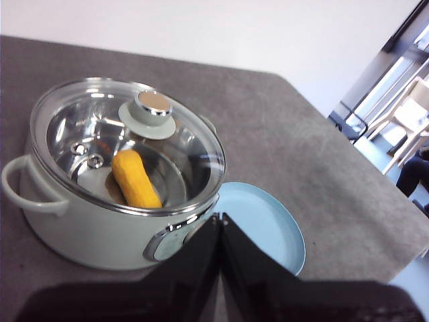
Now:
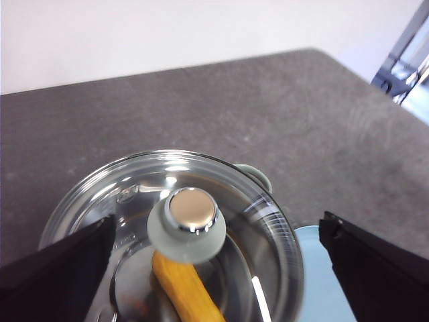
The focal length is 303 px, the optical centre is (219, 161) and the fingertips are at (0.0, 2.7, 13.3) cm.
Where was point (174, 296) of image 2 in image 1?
[125, 180]
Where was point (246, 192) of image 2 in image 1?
[194, 129]
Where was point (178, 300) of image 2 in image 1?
[128, 182]
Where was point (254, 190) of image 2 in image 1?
[201, 128]
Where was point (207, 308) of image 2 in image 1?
[149, 192]
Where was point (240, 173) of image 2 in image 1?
[194, 115]
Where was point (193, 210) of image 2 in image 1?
[155, 103]
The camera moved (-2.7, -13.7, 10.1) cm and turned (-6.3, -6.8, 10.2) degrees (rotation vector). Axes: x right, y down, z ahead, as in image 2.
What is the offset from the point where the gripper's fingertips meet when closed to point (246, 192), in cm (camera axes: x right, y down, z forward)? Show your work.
In image 1: (194, 129)
Lens distortion: small
Without the rotation = (194, 129) rotated by (6.3, 6.8, -10.2) degrees = (221, 97)
Shift in y = 97 - 192 = -95 px
Pixels from centre = 97 - 161 = -64 px
Depth = (focal length · move down - pixels from centre · move ahead) / shift = (303 · (-13.7) - (-64) · 10.1) / (-95) = (-4151.1 - (-646.4)) / (-95) = -3504.7 / (-95) = 36.9 cm
Right of the camera = (x - centre x) · depth / focal length = (246 - 219) · 36.9 / 303 = 3.3 cm
Down from the camera = (y - centre y) · depth / focal length = (192 - 161) · 36.9 / 303 = 3.8 cm
Offset = (right, down, depth) - fingertips = (3.3, 3.8, 36.9) - (0.0, 2.7, 13.3) = (3.3, 1.1, 23.6) cm
Is that point where the fingertips would close? no
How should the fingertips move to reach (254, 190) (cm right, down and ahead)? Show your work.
In image 1: (201, 128)
Lens distortion: small
Without the rotation = (201, 128) rotated by (6.3, 6.8, -10.2) degrees = (228, 95)
Shift in y = 95 - 190 = -95 px
Pixels from centre = 95 - 161 = -66 px
Depth = (focal length · move down - pixels from centre · move ahead) / shift = (303 · (-13.7) - (-66) · 10.1) / (-95) = (-4151.1 - (-666.6)) / (-95) = -3484.5 / (-95) = 36.7 cm
Right of the camera = (x - centre x) · depth / focal length = (254 - 219) · 36.7 / 303 = 4.2 cm
Down from the camera = (y - centre y) · depth / focal length = (190 - 161) · 36.7 / 303 = 3.5 cm
Offset = (right, down, depth) - fingertips = (4.2, 3.5, 36.7) - (0.0, 2.7, 13.3) = (4.2, 0.8, 23.4) cm
Is that point where the fingertips would close? no
